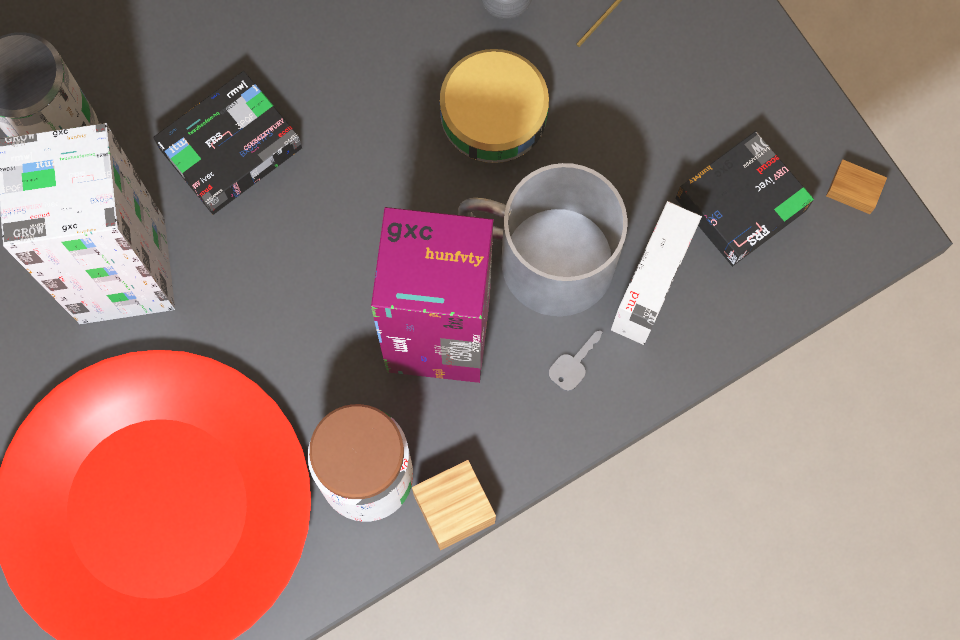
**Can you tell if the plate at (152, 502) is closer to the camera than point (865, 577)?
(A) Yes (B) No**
(A) Yes

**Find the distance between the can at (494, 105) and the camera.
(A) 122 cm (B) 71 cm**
(A) 122 cm

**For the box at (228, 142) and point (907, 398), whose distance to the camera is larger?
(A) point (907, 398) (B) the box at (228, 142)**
(A) point (907, 398)

